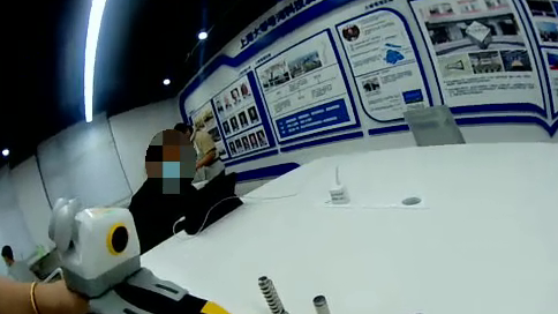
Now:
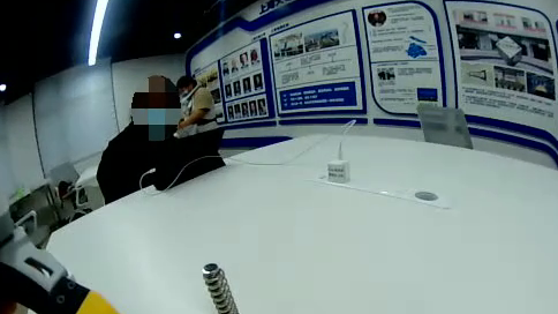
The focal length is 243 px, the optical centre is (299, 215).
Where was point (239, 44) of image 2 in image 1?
[227, 81]
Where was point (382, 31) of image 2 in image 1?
[358, 44]
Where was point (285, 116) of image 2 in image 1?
[285, 143]
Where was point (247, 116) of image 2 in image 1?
[249, 149]
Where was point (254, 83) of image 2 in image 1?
[249, 116]
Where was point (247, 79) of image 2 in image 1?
[242, 113]
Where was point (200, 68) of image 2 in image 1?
[194, 110]
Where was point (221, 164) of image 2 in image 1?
[240, 203]
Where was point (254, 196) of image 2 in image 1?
[275, 228]
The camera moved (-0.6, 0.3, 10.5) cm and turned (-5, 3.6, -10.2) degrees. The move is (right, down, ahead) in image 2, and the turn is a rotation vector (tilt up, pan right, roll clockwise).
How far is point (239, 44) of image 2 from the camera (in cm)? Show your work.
Match in image 1: (227, 81)
Lens distortion: too large to triangulate
Depth by eye ≈ 273.6 cm
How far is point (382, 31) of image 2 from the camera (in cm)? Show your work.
Match in image 1: (358, 44)
Lens distortion: too large to triangulate
Depth by eye ≈ 160.1 cm
